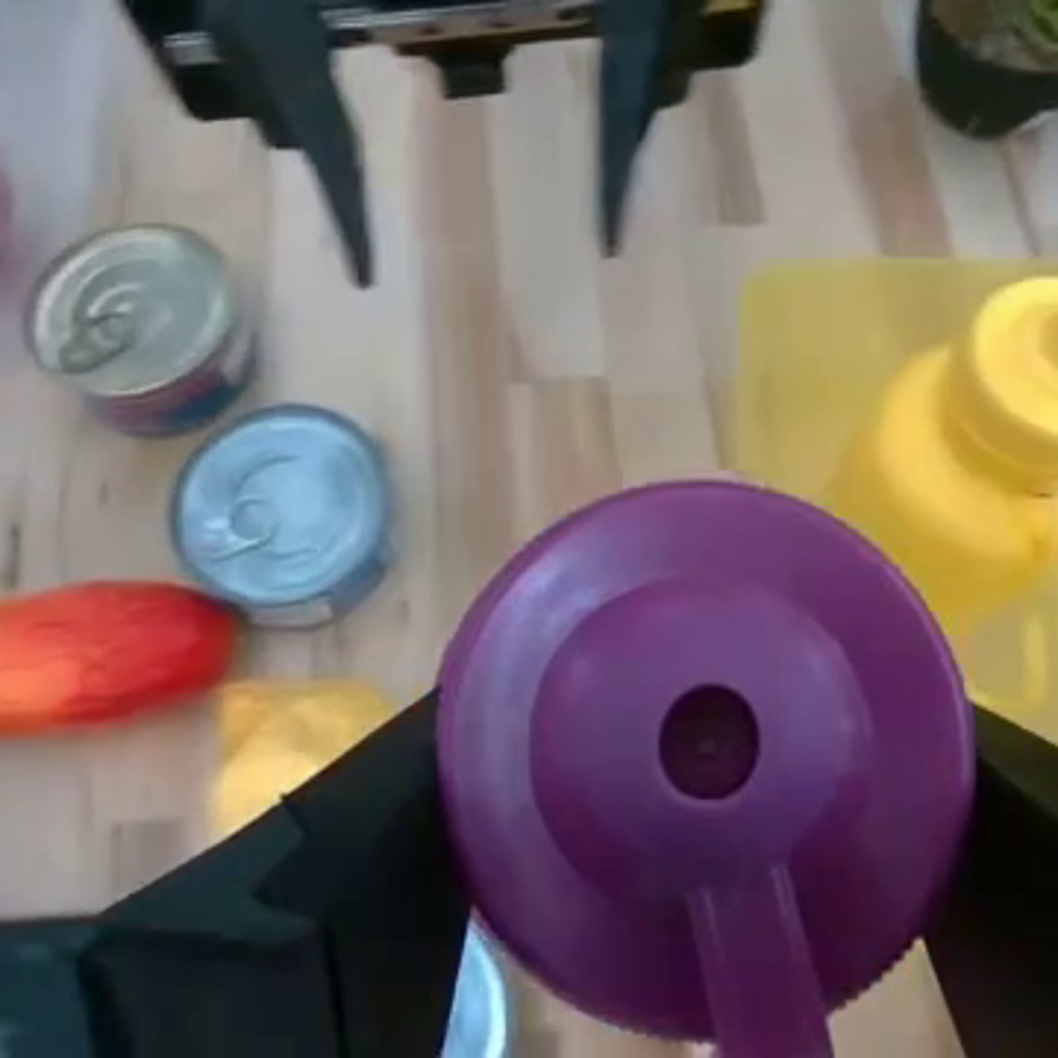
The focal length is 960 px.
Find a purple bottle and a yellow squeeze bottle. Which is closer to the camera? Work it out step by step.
Purple bottle: at (706, 721), depth ≈ 7.1 cm
Yellow squeeze bottle: at (974, 471), depth ≈ 24.8 cm
Depths: 7.1 < 24.8
Closer: purple bottle
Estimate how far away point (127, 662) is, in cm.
33.1
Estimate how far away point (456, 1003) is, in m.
0.30
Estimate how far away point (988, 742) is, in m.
0.09
